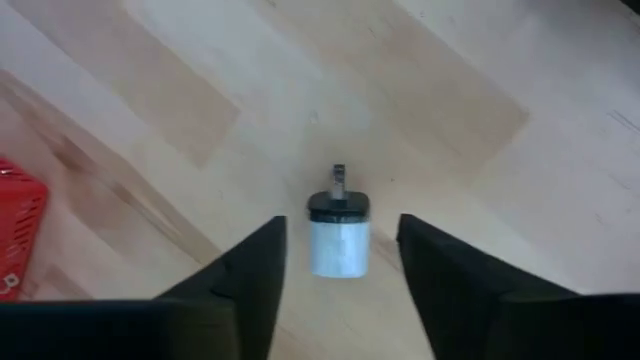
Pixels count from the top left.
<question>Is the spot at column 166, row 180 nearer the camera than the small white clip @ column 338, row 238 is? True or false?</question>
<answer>false</answer>
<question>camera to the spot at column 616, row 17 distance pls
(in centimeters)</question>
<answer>13.6 centimeters</answer>
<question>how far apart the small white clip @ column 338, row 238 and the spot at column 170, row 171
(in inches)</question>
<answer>4.5 inches</answer>
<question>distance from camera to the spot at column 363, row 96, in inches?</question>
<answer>6.5 inches</answer>
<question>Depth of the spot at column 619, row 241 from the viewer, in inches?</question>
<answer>6.0 inches</answer>
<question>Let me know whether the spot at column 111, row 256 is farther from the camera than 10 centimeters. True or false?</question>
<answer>true</answer>
